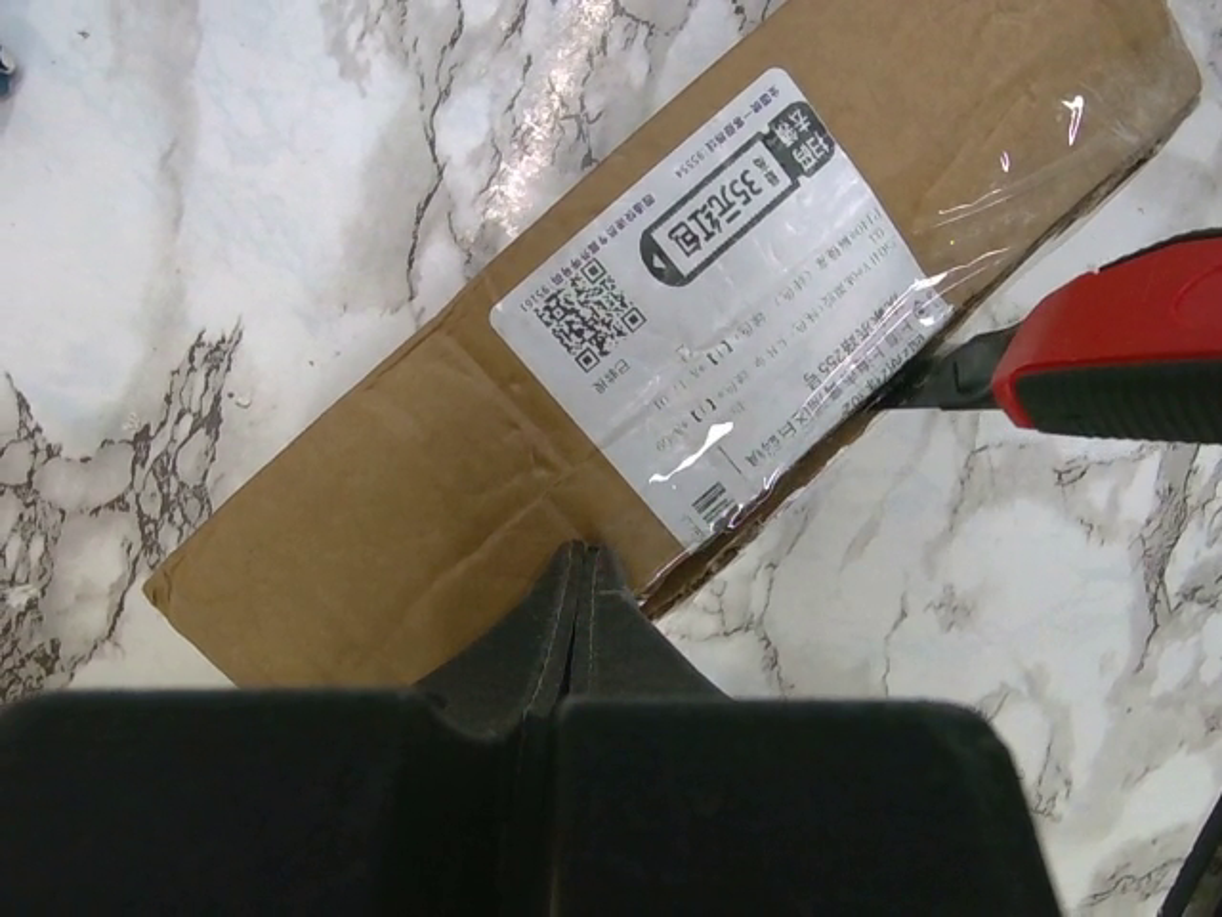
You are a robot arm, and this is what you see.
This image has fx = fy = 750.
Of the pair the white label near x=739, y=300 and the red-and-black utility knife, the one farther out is the white label.
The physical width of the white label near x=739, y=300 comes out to 7.5 cm.
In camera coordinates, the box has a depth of 15.0 cm.
